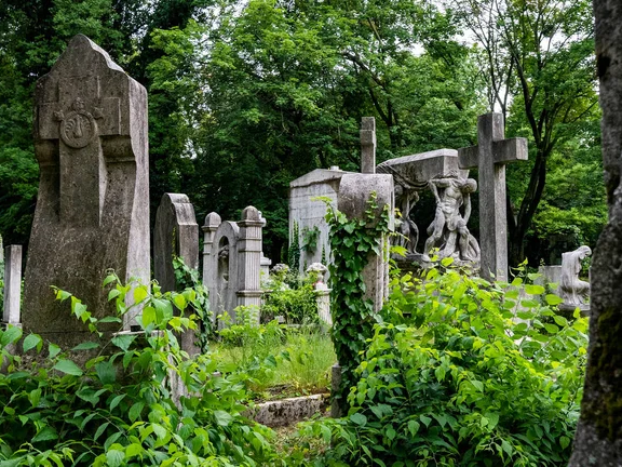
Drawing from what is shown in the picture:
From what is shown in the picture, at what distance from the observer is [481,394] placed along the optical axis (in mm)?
3568

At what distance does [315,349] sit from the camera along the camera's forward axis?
804 centimetres

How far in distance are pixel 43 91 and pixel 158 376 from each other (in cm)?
214

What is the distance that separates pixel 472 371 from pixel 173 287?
4251 mm

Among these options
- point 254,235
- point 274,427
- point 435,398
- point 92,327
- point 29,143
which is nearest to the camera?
point 92,327

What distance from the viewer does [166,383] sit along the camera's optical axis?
3473 mm

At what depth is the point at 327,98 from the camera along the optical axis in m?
24.3

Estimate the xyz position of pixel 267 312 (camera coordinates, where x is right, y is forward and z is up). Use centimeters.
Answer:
(-81, 1202, -147)

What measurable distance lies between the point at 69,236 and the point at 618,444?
3596 mm

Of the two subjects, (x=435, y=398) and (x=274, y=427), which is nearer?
(x=435, y=398)

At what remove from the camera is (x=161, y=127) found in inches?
923

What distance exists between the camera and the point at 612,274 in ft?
3.84

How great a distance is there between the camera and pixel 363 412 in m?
4.14

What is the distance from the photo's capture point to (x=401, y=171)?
14742mm

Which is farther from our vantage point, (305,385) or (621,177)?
(305,385)

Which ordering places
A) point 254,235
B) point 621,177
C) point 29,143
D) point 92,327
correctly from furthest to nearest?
point 29,143 > point 254,235 > point 92,327 > point 621,177

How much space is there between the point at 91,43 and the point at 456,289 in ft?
9.14

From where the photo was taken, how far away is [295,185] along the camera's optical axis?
19.0 m

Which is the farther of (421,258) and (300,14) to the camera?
(300,14)

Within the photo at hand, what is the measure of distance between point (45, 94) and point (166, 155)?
2129 centimetres

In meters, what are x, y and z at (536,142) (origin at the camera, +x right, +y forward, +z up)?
(7.53, 21.67, 3.05)

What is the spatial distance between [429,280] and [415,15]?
2256 centimetres

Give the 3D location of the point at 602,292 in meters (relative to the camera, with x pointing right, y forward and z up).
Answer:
(0.54, 1.19, -0.11)
